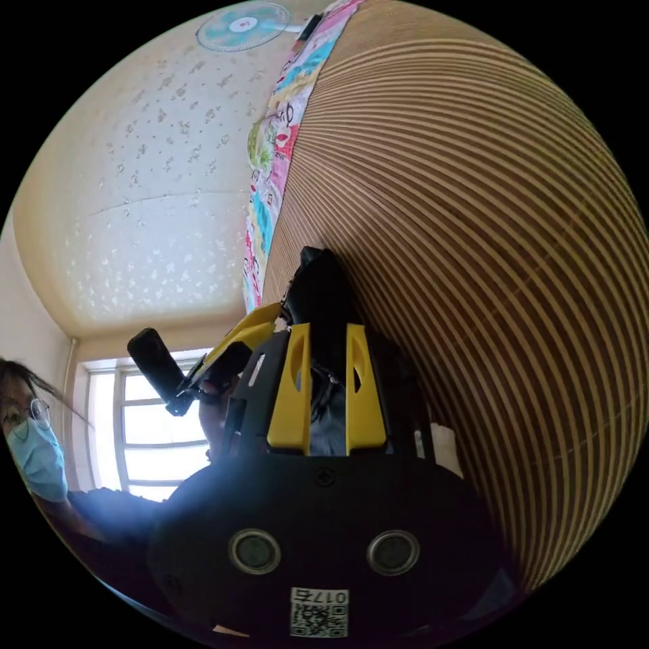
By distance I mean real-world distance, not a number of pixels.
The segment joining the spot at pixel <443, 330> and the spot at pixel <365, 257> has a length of 0.090 metres.
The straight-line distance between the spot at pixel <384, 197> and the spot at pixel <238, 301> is 1.639 metres.
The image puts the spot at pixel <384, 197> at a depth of 0.118 metres.
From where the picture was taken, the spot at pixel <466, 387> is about 0.083 metres away.
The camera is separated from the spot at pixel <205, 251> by 1.047 metres.
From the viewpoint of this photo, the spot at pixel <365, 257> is 0.152 metres away.
